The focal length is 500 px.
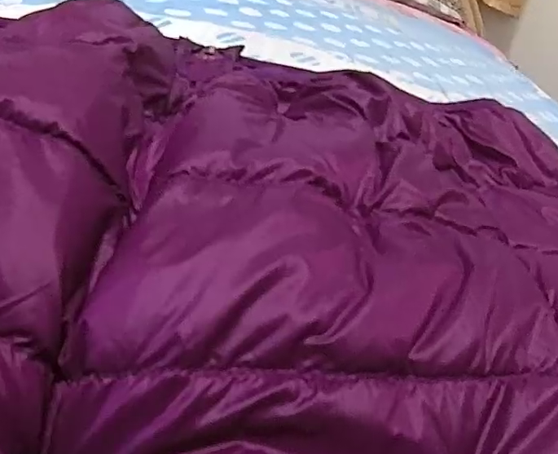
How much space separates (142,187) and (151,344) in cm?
5.8

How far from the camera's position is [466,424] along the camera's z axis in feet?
0.38

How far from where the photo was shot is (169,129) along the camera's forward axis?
17.3cm

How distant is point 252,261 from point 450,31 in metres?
1.23

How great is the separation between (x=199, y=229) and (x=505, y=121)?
0.20 metres

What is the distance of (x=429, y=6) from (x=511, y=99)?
0.87 m

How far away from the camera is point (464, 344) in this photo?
12.9cm

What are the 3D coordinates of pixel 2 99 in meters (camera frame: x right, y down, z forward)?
(-0.081, -0.043, 0.134)

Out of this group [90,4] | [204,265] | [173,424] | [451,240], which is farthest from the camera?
[90,4]

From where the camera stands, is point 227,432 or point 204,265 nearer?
point 227,432

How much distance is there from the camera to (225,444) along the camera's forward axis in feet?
0.33

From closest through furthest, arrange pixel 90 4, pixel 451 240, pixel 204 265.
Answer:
1. pixel 204 265
2. pixel 451 240
3. pixel 90 4

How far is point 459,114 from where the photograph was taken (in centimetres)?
25.5

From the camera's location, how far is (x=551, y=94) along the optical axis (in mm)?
1782

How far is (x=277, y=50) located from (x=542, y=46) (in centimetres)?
169.3

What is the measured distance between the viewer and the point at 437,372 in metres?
0.12

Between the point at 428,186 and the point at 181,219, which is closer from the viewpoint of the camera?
the point at 181,219

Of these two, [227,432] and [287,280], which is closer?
[227,432]

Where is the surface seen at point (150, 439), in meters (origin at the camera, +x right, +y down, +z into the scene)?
(-0.027, 0.044, 0.098)

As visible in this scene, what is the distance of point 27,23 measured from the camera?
0.19 meters

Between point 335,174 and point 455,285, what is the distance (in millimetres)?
53

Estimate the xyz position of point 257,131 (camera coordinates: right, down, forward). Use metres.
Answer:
(-0.007, -0.033, 0.175)

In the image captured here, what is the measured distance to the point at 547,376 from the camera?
0.424 ft
